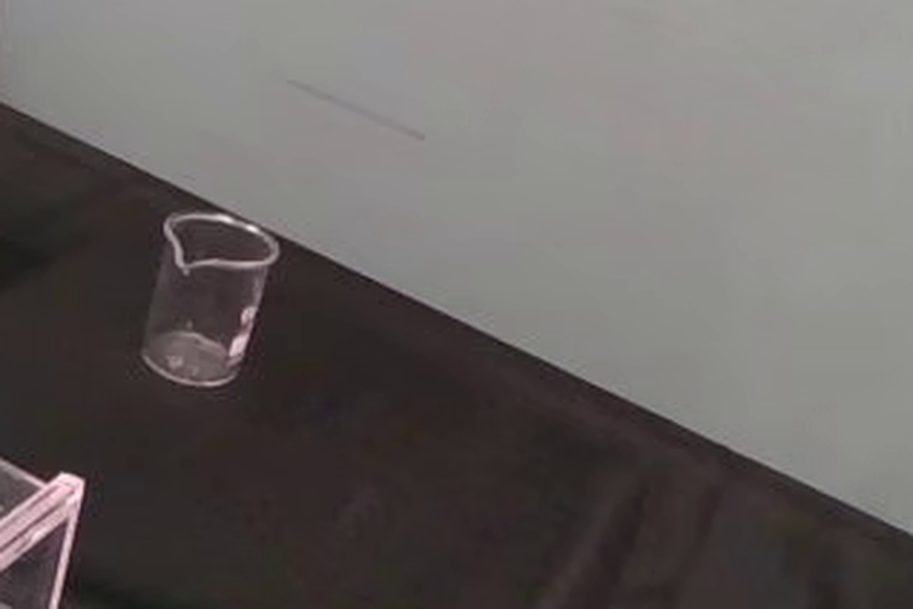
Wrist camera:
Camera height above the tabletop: 22.7 cm.
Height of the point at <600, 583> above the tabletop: 0.0 cm.
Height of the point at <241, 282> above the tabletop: 4.3 cm.
